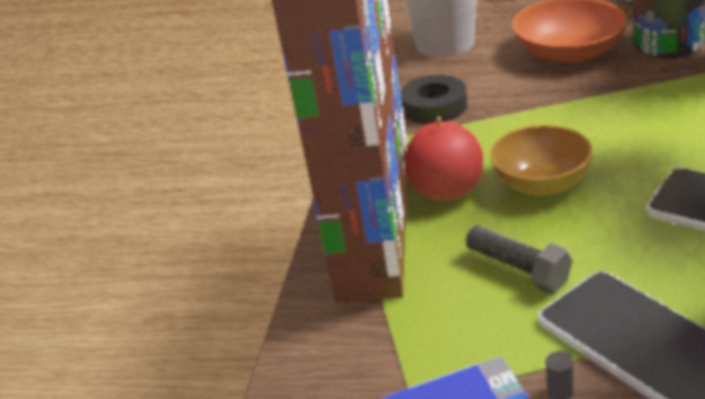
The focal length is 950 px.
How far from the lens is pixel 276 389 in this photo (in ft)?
2.110

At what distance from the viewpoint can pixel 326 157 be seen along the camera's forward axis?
24.77 inches

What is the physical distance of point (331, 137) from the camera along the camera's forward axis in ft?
2.034

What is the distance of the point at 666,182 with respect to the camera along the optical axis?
2.451 feet

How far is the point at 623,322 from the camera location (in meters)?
0.625

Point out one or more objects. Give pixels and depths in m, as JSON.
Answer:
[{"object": "bowl", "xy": [542, 159], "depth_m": 0.806}, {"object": "cap", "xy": [560, 376], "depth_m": 0.578}]

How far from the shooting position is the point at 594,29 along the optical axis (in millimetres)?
994
